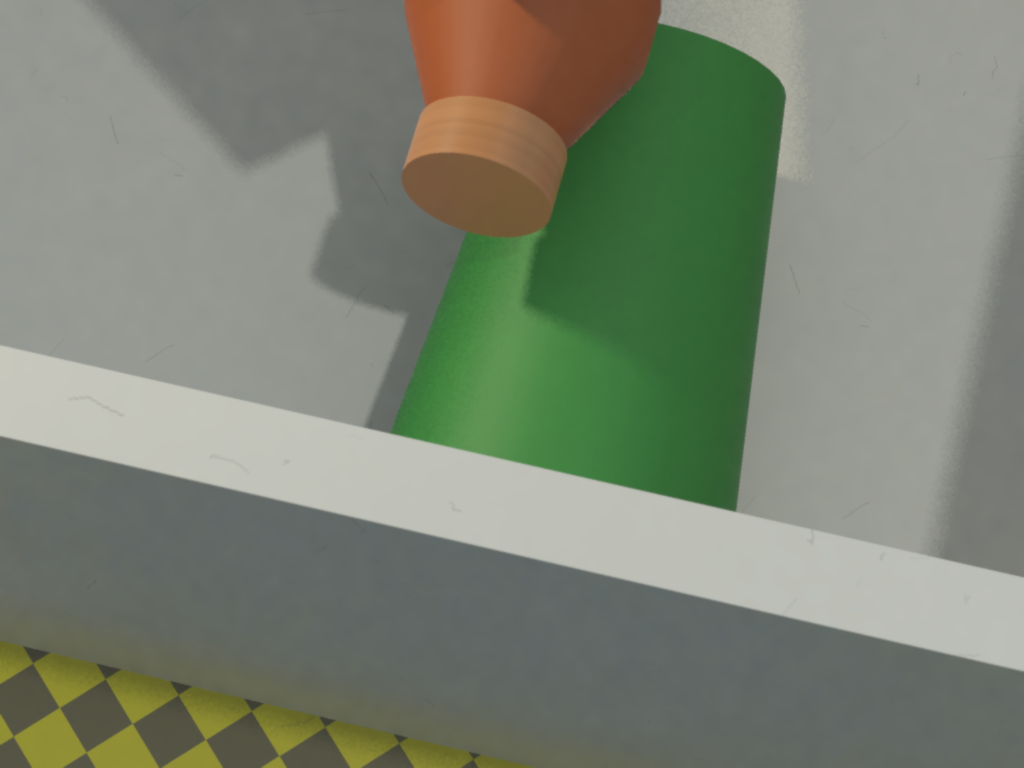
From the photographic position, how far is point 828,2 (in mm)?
736

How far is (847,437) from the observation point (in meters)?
0.709

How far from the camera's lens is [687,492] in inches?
25.26

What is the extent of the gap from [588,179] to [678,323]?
0.035m

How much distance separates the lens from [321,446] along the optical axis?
489 mm

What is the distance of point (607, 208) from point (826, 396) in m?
0.087

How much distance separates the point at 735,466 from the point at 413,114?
0.417 feet

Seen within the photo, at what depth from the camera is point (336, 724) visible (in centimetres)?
70.0

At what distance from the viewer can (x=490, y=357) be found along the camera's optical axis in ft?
2.116

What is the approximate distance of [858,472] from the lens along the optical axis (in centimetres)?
70.7

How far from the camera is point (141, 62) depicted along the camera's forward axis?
2.427 feet

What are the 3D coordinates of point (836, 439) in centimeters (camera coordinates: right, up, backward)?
(7.1, -1.2, -70.9)

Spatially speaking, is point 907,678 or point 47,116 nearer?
point 907,678

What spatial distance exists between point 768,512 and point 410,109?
0.405 feet

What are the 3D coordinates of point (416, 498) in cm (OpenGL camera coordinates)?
(-1.4, -1.7, -48.6)

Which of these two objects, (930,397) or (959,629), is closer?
(959,629)

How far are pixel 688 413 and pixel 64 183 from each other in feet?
0.559

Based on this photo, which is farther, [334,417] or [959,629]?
[334,417]

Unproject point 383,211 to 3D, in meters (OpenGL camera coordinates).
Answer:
(-0.029, 0.039, -0.728)

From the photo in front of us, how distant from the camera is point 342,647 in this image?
605 millimetres

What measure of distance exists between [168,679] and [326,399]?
0.232ft
